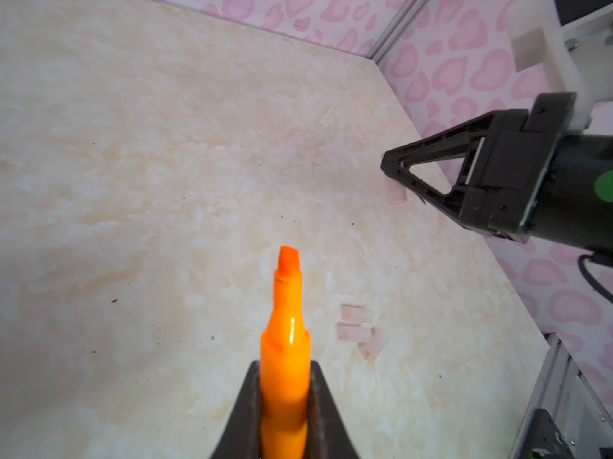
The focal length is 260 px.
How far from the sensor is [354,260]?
348mm

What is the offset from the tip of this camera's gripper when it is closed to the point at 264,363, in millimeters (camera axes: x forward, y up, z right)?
(-24, 17, -2)

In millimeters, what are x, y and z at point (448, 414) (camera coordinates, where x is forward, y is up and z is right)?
(329, -209, 169)

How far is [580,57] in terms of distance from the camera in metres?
0.167

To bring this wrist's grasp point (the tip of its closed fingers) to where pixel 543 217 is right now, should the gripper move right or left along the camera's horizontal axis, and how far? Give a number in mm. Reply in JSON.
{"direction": "right", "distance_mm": 136}

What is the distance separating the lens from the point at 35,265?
0.546 feet

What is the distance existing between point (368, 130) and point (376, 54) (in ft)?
1.051

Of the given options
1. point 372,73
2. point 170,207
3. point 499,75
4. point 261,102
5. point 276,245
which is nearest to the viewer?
point 170,207

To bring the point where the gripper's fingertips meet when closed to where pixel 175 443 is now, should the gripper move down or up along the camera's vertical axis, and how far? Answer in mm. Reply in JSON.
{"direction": "down", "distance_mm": 91}

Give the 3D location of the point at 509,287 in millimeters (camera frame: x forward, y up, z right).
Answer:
(558, -110, 402)

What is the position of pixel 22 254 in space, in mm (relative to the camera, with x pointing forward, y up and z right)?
(164, -17, -203)

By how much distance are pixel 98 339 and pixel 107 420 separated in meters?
0.050

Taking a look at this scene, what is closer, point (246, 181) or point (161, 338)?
point (161, 338)

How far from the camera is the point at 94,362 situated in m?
0.166

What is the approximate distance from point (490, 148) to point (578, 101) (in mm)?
43

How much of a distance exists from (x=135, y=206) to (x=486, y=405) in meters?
0.491

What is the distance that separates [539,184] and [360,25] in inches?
25.04

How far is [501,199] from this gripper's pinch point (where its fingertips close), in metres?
0.140

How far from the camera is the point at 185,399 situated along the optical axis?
0.187 meters

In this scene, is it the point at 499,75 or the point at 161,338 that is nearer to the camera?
the point at 161,338

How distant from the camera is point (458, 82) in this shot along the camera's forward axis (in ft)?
2.020

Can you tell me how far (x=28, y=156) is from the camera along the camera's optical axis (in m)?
0.189

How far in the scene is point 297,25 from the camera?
529 millimetres

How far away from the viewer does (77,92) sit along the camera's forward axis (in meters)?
0.231

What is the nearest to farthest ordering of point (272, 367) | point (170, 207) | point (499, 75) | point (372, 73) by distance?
point (272, 367)
point (170, 207)
point (499, 75)
point (372, 73)

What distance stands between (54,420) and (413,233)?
1.523ft

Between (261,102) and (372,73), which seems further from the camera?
(372,73)
